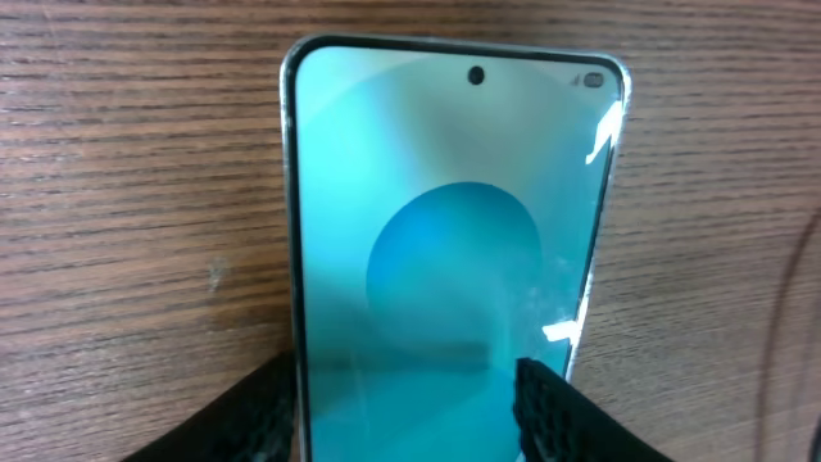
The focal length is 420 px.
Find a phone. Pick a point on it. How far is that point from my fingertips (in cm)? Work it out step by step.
Where the fingertips would meet: at (406, 379), depth ≈ 9.5 cm
Phone: at (452, 135), depth ≈ 8.0 cm
Ahead = object depth - fingertip depth = 8.0 - 9.5 = -1.5 cm
Right of the fingertips ≈ 0.9 cm
Down from the fingertips ≈ -5.2 cm
Straight-line distance = √(ahead² + right² + down²) = √((-1.5)² + 0.9² + (-5.2)²) = 5.5 cm
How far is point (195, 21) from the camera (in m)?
0.07
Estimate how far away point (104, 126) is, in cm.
7.1
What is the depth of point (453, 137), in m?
0.08
